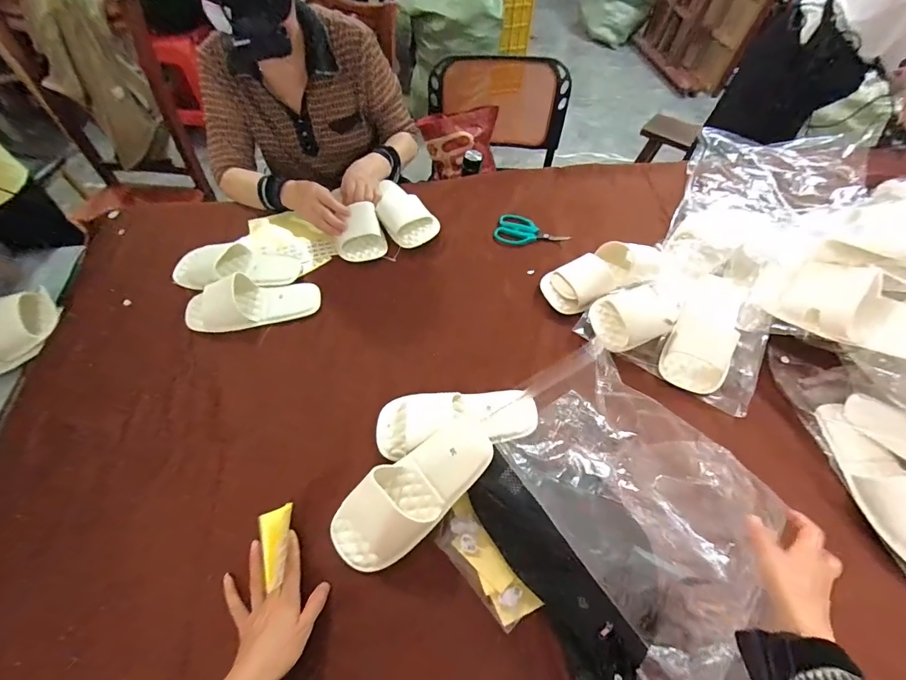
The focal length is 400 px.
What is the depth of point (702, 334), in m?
0.667
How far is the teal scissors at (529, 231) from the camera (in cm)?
83.9
